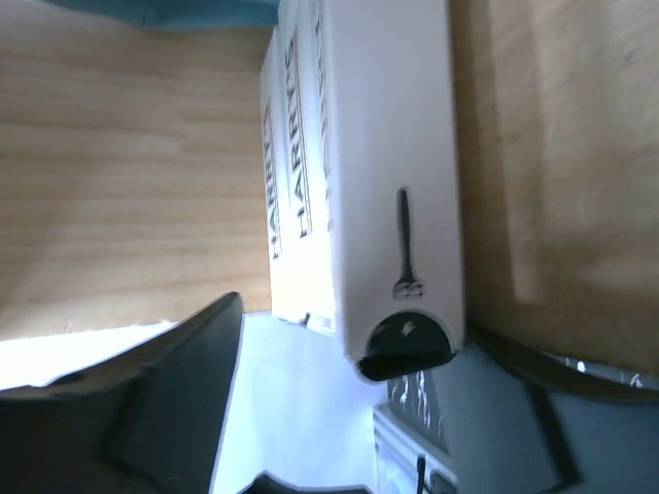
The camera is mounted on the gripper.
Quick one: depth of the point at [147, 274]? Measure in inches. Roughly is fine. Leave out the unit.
10
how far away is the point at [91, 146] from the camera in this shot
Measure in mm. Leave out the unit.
239
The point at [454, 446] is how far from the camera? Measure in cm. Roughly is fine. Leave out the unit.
10
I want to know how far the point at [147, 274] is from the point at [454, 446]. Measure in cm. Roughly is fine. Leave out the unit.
21
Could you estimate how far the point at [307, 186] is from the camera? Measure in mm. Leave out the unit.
175
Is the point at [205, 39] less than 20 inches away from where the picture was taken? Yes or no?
Yes
